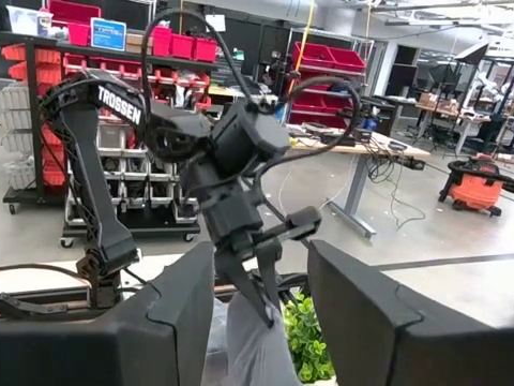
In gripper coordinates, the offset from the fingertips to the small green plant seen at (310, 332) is 109 millimeters right, 297 millimeters down and 294 millimeters forward.
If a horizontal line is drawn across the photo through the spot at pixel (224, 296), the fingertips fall above it.
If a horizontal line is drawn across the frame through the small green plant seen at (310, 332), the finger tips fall above it.
